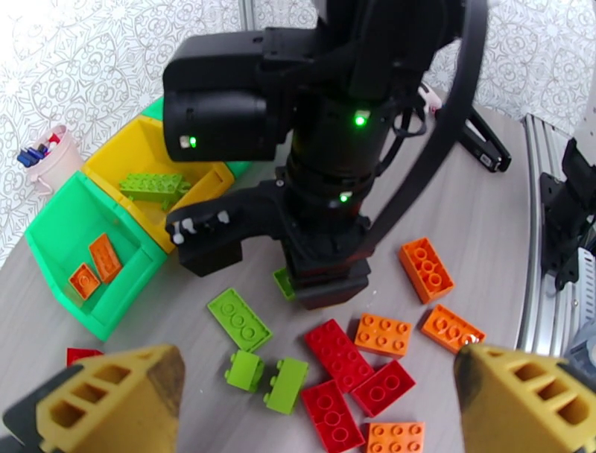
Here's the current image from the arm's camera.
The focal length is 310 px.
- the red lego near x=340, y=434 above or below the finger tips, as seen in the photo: below
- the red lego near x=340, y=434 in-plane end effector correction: right 20 mm, down 166 mm
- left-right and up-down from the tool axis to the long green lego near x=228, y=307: left 83 mm, down 125 mm
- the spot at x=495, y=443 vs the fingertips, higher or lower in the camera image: lower
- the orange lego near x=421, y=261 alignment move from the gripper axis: right 109 mm, down 95 mm
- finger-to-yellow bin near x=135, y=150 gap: 414 mm
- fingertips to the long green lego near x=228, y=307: 216 mm
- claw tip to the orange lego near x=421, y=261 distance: 237 mm
